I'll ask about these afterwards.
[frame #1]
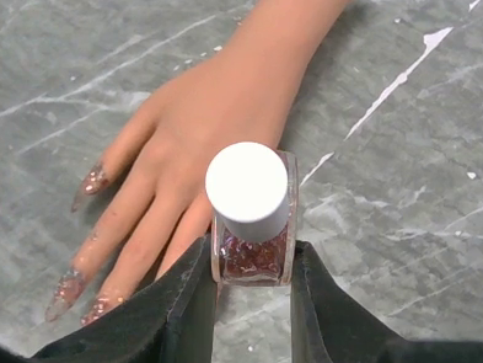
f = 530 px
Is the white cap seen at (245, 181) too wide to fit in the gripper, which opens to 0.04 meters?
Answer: nope
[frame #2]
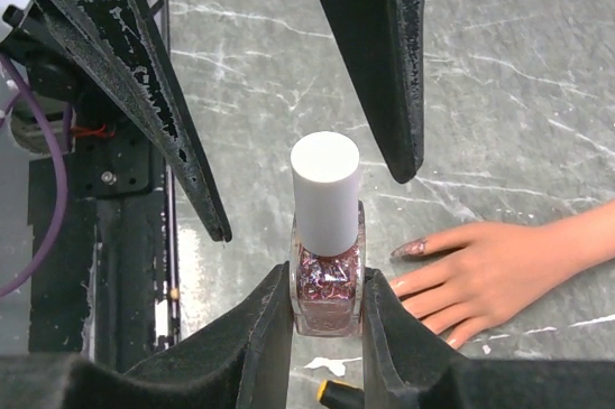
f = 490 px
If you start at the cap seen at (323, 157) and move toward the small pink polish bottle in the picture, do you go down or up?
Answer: down
